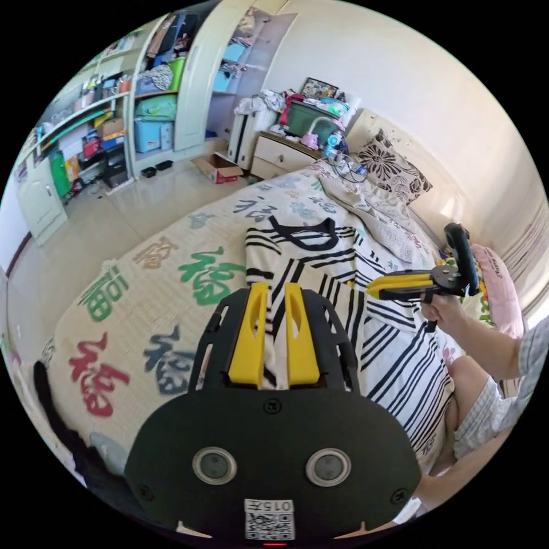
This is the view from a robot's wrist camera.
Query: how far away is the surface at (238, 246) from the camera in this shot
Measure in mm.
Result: approximately 324 millimetres
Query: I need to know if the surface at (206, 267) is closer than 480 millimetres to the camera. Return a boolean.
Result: true
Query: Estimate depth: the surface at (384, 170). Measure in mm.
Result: approximately 891 millimetres
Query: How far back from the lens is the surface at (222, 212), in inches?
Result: approximately 14.8 inches
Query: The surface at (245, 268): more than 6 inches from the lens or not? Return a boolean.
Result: true
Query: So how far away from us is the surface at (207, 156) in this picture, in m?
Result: approximately 1.236 metres
